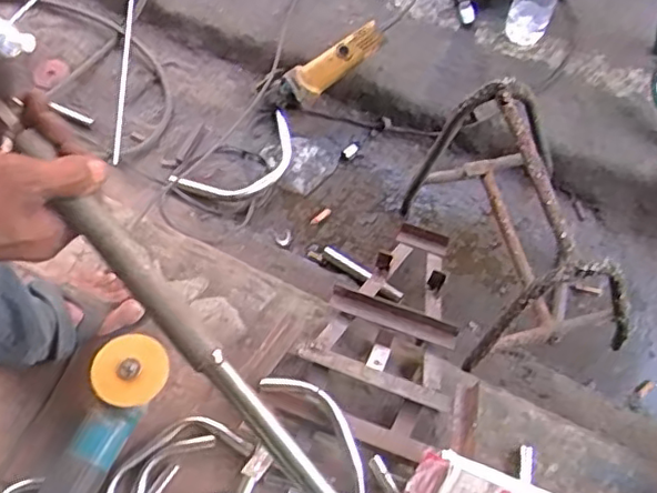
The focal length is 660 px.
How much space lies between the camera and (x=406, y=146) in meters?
1.314

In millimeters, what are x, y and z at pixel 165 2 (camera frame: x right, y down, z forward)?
(-359, -538, 1449)

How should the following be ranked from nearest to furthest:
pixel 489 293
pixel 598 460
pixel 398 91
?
pixel 598 460 < pixel 489 293 < pixel 398 91

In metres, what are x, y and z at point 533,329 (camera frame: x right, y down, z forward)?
(0.312, 0.126, 1.002)

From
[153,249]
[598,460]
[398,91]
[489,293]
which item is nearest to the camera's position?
[598,460]

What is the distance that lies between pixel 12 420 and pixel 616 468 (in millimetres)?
847

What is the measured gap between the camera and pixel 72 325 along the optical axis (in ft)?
2.976

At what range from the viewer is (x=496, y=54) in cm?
136.2

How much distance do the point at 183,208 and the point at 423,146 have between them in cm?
48.3

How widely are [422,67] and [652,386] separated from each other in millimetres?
742

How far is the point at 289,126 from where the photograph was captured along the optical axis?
1306 mm

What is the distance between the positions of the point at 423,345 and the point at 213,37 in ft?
2.679

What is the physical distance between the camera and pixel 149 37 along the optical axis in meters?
1.391

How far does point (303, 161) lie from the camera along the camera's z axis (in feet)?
4.232

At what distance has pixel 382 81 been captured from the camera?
134.3cm

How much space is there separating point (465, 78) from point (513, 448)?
75.1cm

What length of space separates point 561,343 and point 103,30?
112.0 cm

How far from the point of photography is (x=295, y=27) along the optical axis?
1.388 meters

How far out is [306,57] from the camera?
1326mm

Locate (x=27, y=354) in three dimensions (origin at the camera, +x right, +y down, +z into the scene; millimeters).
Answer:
(-397, 142, 864)

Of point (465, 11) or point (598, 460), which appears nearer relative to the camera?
point (598, 460)

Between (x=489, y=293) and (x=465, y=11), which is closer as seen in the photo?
(x=489, y=293)

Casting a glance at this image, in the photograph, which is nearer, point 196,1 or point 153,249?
point 153,249
